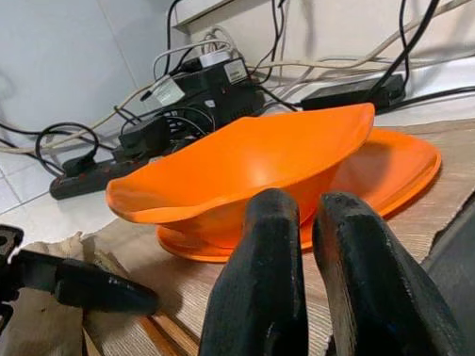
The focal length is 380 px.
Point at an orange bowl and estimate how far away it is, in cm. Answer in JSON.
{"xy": [236, 160], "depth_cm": 34.7}
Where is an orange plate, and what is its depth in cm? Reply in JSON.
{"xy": [395, 165], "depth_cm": 27.3}
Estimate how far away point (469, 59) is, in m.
0.421
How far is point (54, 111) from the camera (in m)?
0.688
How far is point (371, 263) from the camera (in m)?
0.066
